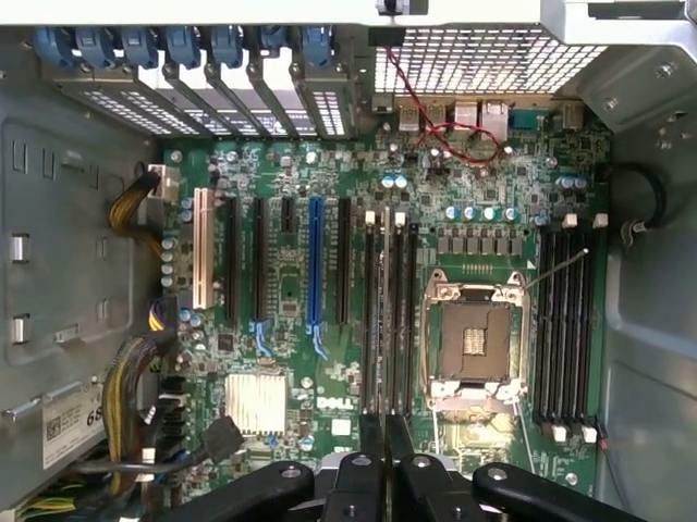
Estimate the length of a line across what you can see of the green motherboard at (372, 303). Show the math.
Real size ≈ 31.0 cm
Opposite edges: (177, 305), (602, 301)
Size in the image = √((602 − 177)² + (305 − 301)²) = 425 px
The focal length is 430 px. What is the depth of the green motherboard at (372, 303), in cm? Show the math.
Depth = focal length × real size / size in the image = 430 × 31.0 / 425 = 31.4 cm
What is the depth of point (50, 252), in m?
0.218
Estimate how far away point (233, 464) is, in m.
0.326
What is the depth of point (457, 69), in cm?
23.3
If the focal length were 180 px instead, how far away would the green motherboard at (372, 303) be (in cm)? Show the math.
Depth = focal length × real size / size in the image = 180 × 31.0 / 425 = 13.1 cm
